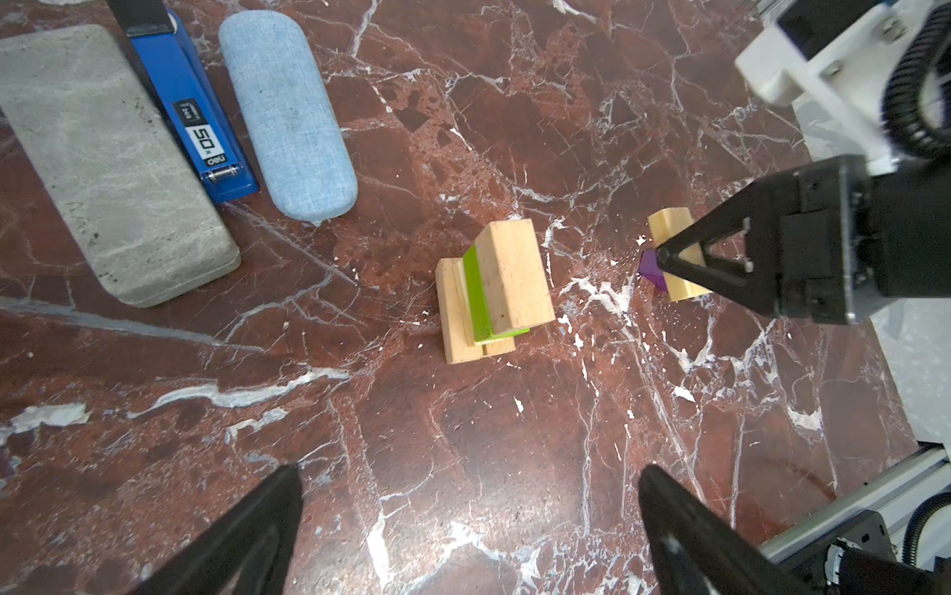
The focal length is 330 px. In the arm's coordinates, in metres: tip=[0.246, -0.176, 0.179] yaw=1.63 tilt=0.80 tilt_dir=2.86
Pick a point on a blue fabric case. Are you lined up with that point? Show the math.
Blue fabric case: pixel (269, 58)
Going straight down, the gripper lands at: (395, 433)
Gap right in the image ~ -0.109 m
Gap up in the image ~ 0.245 m
Image right, in the arm's axes = (cos(yaw), sin(yaw)) = (cos(1.63), sin(1.63)) = (-0.059, 0.998)
Image up, in the arm's axes = (-sin(yaw), cos(yaw)) = (-0.998, -0.059)
Move = gap right * image right + gap up * image up = -0.109 * (-0.059, 0.998) + 0.245 * (-0.998, -0.059) = (-0.238, -0.123) m
Target = tip + move = (0.246, -0.176) + (-0.238, -0.123) = (0.008, -0.299) m
Length of the move = sqrt((-0.238)**2 + (-0.123)**2) = 0.268 m
Lined up (within 0.02 m)? 0.268 >= 0.02, so no
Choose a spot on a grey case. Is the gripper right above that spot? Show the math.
Grey case: pixel (124, 187)
Going straight down, the gripper lands at: (395, 433)
Gap right in the image ~ -0.171 m
Gap up in the image ~ 0.138 m
Image right, in the arm's axes = (cos(yaw), sin(yaw)) = (cos(1.63), sin(1.63)) = (-0.059, 0.998)
Image up, in the arm's axes = (-sin(yaw), cos(yaw)) = (-0.998, -0.059)
Move = gap right * image right + gap up * image up = -0.171 * (-0.059, 0.998) + 0.138 * (-0.998, -0.059) = (-0.128, -0.179) m
Target = tip + move = (0.246, -0.176) + (-0.128, -0.179) = (0.118, -0.355) m
Length of the move = sqrt((-0.128)**2 + (-0.179)**2) = 0.220 m
Lined up (within 0.02 m)? 0.220 >= 0.02, so no
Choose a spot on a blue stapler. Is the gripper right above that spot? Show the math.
Blue stapler: pixel (180, 88)
Going straight down, the gripper lands at: (395, 433)
Gap right in the image ~ -0.151 m
Gap up in the image ~ 0.201 m
Image right, in the arm's axes = (cos(yaw), sin(yaw)) = (cos(1.63), sin(1.63)) = (-0.059, 0.998)
Image up, in the arm's axes = (-sin(yaw), cos(yaw)) = (-0.998, -0.059)
Move = gap right * image right + gap up * image up = -0.151 * (-0.059, 0.998) + 0.201 * (-0.998, -0.059) = (-0.192, -0.163) m
Target = tip + move = (0.246, -0.176) + (-0.192, -0.163) = (0.054, -0.339) m
Length of the move = sqrt((-0.192)**2 + (-0.163)**2) = 0.252 m
Lined up (within 0.02 m)? 0.252 >= 0.02, so no
